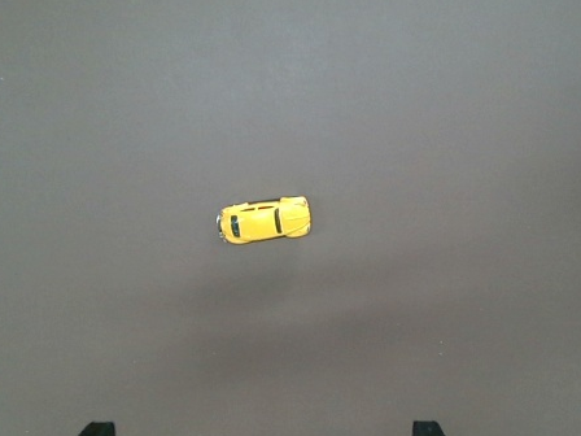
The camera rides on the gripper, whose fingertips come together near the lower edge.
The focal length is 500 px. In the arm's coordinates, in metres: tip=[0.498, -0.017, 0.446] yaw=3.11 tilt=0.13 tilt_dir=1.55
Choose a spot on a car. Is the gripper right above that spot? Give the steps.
Car: at (283, 217)
Going straight down, the gripper lands at: (287, 214)
Offset right in the picture ≈ -0.005 m
Offset up in the picture ≈ -0.003 m
Picture right, in the arm's axes = (cos(yaw), sin(yaw)) = (cos(3.11), sin(3.11)) = (-1.000, 0.032)
Picture up, in the arm's axes = (-sin(yaw), cos(yaw)) = (-0.032, -1.000)
Move = offset right × picture right + offset up × picture up = -0.005 × (-1.000, 0.032) + (-0.003) × (-0.032, -1.000) = (0.005, 0.003) m
New position = tip + move = (0.498, -0.017) + (0.005, 0.003) = (0.503, -0.014) m
Length of the move = √(0.005² + 0.003²) = 0.006 m
Lined up (within 0.02 m)? 0.006 < 0.02, so yes
